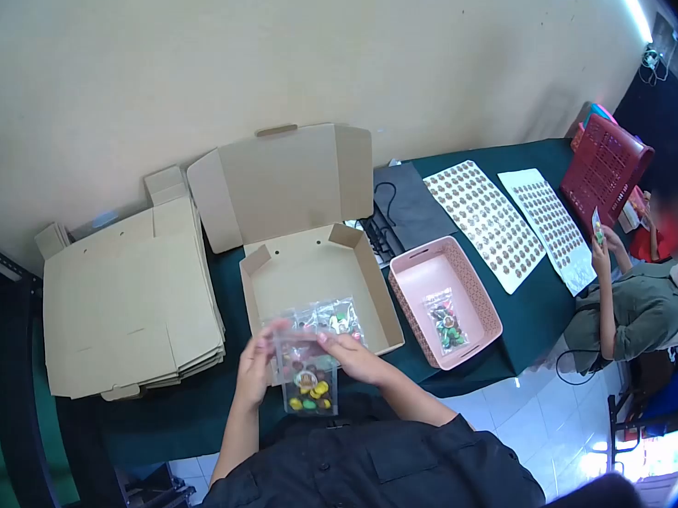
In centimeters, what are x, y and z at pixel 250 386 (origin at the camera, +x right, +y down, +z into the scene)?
(-12.8, 19.6, 37.0)

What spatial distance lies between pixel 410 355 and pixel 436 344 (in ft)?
0.249

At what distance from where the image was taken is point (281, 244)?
791 millimetres

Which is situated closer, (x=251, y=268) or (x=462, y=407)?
(x=251, y=268)

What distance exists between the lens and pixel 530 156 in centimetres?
111.8

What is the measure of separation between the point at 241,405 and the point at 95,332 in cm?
35.0

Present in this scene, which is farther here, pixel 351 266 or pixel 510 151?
pixel 510 151

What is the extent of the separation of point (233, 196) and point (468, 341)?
0.744 metres

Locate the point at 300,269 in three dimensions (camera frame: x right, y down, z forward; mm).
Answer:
(-107, 45, 789)

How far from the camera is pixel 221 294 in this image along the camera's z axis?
694 mm

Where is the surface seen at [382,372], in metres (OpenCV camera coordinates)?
(0.066, 0.171, 0.382)

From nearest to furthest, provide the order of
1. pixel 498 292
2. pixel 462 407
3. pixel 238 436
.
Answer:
pixel 238 436, pixel 498 292, pixel 462 407

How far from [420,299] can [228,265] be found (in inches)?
21.04

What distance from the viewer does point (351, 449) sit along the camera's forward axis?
0.890 ft

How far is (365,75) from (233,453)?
91.8 cm

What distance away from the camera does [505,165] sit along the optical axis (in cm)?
104.1

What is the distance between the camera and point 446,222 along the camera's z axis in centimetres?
84.4

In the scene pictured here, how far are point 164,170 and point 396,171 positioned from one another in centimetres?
70.7

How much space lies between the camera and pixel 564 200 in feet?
3.271

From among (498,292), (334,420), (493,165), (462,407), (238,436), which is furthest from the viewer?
(462,407)

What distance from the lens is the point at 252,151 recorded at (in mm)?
642

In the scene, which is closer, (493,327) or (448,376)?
(493,327)

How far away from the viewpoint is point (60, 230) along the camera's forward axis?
0.469 meters
